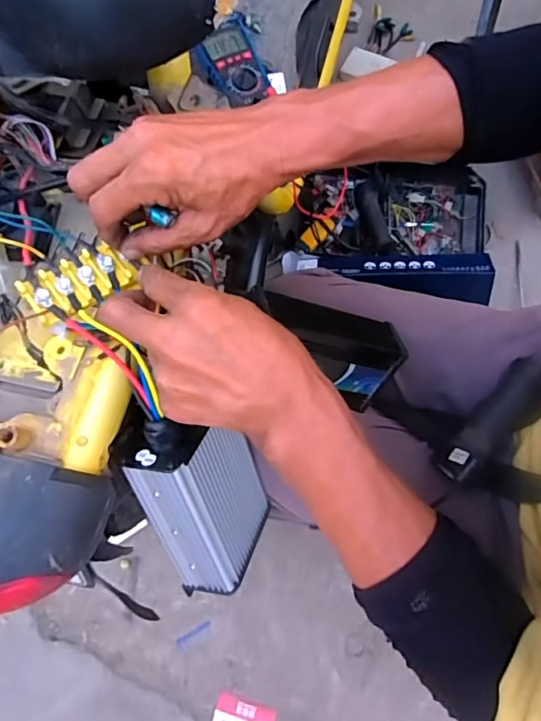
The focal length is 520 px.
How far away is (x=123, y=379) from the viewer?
382 millimetres

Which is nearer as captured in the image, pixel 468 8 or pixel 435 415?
pixel 435 415

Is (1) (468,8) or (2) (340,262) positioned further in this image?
(1) (468,8)

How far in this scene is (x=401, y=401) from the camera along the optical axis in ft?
1.807

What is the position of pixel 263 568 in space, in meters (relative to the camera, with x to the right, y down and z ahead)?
(0.000, 0.330, 0.899)

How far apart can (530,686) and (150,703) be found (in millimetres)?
724

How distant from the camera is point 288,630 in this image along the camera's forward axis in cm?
87.4

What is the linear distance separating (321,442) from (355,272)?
584mm

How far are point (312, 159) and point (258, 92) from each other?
34.6cm

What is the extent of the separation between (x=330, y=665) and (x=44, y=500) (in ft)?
2.226

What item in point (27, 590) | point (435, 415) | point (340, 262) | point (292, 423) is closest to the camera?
point (292, 423)

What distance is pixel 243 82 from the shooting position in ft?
2.045

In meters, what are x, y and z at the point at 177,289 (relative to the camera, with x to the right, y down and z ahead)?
(-0.052, -0.046, 0.313)

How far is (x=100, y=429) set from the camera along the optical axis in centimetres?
37.8

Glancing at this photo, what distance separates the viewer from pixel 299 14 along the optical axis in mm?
692

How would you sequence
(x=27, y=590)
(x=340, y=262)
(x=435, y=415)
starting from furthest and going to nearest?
1. (x=340, y=262)
2. (x=435, y=415)
3. (x=27, y=590)

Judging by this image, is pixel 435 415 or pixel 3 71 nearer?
pixel 3 71

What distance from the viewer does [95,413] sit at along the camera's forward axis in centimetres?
37.7

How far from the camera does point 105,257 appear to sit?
1.255 ft

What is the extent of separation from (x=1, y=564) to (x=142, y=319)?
169mm

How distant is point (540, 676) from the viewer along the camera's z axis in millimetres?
298

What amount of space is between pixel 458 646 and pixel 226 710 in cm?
65.4

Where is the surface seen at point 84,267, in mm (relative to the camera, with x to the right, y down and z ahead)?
(-128, -71, 379)
